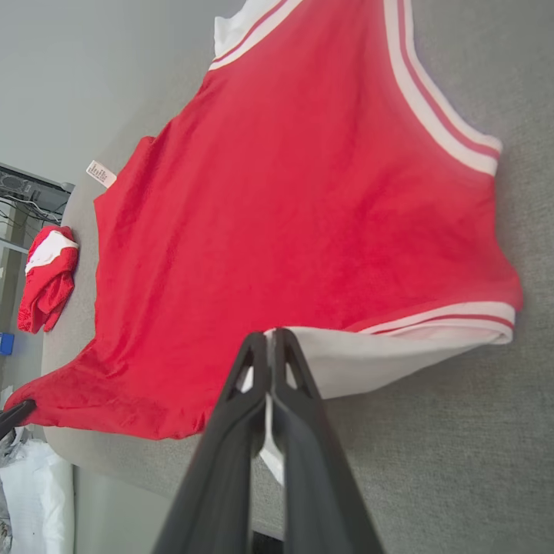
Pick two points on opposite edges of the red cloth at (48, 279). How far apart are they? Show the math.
Physical size ≈ 15.9 cm
Edges: (40, 327), (59, 227)
Size in pixels = √((59 - 40)² + (327 - 227)²) = 102 px
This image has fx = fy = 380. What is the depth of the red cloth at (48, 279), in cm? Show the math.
Depth = focal length × physical size / size in pixels = 380 × 15.9 / 102 = 59.2 cm
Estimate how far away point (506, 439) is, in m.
0.142
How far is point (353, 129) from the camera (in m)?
0.215
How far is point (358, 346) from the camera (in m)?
0.132
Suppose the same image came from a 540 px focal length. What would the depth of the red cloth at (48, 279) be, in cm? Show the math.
Depth = focal length × physical size / size in pixels = 540 × 15.9 / 102 = 84.2 cm
